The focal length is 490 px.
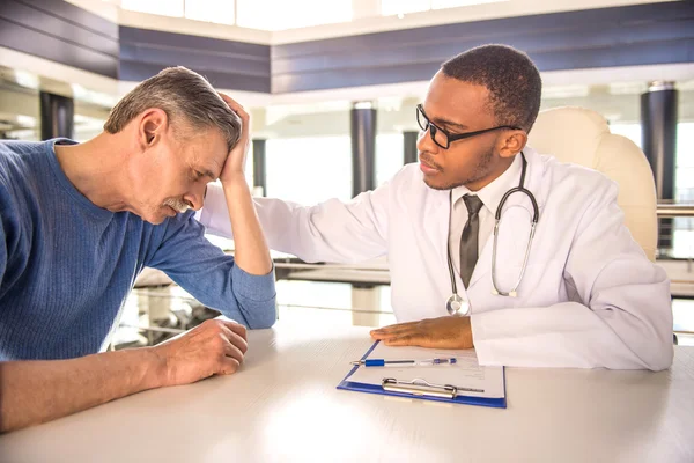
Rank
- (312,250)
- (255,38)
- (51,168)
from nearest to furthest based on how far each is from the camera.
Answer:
(51,168), (312,250), (255,38)

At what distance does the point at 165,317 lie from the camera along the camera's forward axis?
14.0 ft

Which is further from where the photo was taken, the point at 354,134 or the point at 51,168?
the point at 354,134

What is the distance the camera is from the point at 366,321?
4441mm

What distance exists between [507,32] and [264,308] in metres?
3.24

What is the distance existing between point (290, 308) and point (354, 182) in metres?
1.44

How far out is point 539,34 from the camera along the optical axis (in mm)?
3514

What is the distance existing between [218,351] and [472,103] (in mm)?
845

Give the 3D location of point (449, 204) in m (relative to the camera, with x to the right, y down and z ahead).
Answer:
(0.27, -0.07, 1.29)

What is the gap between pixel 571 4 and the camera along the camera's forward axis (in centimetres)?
345

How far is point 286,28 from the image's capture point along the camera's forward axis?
4.27 metres

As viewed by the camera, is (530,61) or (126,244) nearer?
(126,244)

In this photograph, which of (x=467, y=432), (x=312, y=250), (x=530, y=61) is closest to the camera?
(x=467, y=432)

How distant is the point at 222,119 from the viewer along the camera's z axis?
3.22 ft

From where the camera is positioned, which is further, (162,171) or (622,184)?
(622,184)

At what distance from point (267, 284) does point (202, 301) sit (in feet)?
0.69

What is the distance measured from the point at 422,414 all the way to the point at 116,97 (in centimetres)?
422

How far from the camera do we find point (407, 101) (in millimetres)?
4262

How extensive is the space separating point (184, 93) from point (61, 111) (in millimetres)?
4031

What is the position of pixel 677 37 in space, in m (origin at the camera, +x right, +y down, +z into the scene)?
(2.24, -1.31, 3.34)

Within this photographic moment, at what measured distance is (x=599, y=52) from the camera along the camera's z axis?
3467 millimetres

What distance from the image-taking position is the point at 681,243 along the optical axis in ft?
13.0

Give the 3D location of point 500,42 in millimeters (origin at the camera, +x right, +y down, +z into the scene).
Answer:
(1114, -1374, 3574)
